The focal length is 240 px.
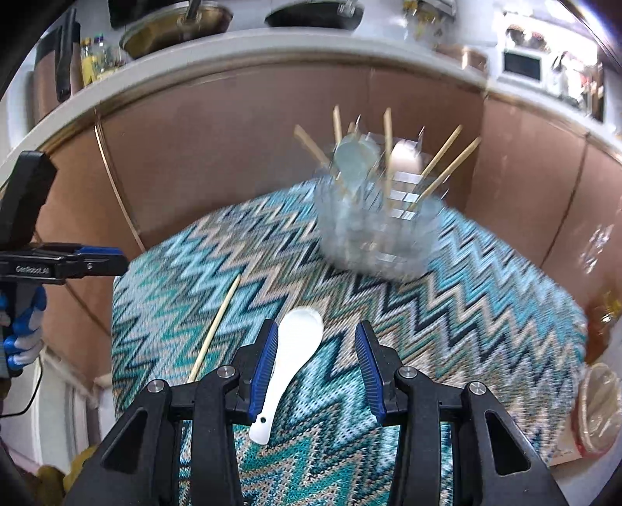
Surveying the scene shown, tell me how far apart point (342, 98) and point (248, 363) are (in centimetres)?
52.1

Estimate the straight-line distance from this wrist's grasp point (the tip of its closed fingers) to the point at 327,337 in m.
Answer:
0.110

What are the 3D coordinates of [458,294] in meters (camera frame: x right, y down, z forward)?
(0.176, 0.037, 0.258)

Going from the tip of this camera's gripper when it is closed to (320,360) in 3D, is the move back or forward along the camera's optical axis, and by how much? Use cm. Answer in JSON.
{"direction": "forward", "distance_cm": 8.5}

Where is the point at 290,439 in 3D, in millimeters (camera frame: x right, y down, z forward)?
(-21, 142, 157)

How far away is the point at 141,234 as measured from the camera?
0.373 m

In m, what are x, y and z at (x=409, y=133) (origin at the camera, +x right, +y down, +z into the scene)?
(0.254, -0.359, 0.552)

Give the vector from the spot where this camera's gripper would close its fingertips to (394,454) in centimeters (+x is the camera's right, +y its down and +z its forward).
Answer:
(6.1, 11.4, 1.0)

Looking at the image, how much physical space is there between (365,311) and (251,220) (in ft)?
0.844

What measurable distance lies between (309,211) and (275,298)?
0.645ft

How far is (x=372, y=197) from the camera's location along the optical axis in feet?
0.804

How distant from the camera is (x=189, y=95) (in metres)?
0.288

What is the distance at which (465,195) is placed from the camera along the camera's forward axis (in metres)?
0.875

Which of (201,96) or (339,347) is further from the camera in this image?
(201,96)

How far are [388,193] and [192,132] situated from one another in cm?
34.5

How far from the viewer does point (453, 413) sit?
0.058 meters

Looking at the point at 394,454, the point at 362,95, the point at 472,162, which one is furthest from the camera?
the point at 472,162

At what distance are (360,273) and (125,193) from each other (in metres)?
0.417

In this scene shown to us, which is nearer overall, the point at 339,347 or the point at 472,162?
the point at 339,347

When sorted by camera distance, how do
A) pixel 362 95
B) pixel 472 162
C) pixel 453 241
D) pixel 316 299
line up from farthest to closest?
pixel 472 162 → pixel 362 95 → pixel 453 241 → pixel 316 299

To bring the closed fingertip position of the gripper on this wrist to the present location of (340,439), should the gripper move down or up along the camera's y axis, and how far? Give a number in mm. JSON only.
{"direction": "down", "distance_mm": 103}

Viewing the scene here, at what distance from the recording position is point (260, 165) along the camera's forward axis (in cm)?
44.0

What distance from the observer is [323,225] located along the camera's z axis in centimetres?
28.0

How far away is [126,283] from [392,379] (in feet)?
1.338

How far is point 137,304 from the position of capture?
27.2cm

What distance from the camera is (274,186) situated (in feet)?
1.586

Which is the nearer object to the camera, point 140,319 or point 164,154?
point 140,319
